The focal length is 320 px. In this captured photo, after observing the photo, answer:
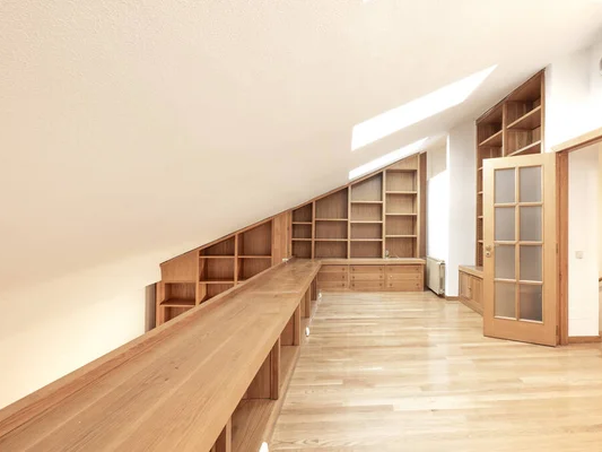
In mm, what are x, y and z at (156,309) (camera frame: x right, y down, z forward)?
(-2077, 1197, 4769)

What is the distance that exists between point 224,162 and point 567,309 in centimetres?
349

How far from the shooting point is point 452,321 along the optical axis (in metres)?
3.89

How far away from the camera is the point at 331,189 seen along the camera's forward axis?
18.2 feet

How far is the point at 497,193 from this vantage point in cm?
334

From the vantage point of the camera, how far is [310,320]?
385cm

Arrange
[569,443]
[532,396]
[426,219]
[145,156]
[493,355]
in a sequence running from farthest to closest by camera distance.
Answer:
[426,219]
[493,355]
[532,396]
[569,443]
[145,156]

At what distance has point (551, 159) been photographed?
9.81 feet

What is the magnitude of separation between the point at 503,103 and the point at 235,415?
4.29 metres

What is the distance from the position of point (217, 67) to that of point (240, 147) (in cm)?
60

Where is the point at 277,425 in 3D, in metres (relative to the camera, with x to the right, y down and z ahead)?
(-0.14, 1.16, 1.89)

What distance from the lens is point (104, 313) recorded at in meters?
3.56

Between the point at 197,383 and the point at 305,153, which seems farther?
the point at 305,153

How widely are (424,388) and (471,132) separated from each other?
13.1ft

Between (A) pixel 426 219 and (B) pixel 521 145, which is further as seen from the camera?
(A) pixel 426 219

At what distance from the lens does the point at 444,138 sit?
17.4ft

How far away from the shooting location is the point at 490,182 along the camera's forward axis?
3.37 m

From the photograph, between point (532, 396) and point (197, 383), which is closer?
point (197, 383)

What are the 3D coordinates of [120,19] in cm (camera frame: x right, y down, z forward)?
(-29, -33, 54)

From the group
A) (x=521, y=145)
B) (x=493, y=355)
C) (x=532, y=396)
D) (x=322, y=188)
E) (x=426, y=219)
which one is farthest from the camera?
(x=426, y=219)

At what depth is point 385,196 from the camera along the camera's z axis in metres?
5.99

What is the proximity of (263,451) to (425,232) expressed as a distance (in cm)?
520

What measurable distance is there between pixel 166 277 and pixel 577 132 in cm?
531
